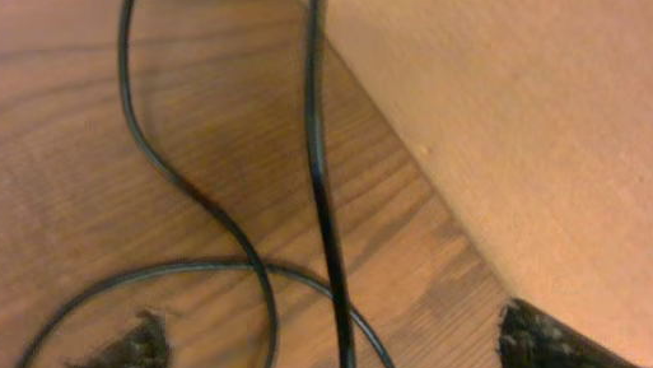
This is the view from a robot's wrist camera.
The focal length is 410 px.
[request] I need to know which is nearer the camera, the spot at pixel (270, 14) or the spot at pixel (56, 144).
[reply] the spot at pixel (56, 144)
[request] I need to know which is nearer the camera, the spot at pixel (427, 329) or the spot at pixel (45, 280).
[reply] the spot at pixel (45, 280)
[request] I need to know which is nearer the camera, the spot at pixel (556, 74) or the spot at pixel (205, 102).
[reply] the spot at pixel (556, 74)
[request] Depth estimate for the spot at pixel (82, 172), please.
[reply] ~20.6 cm
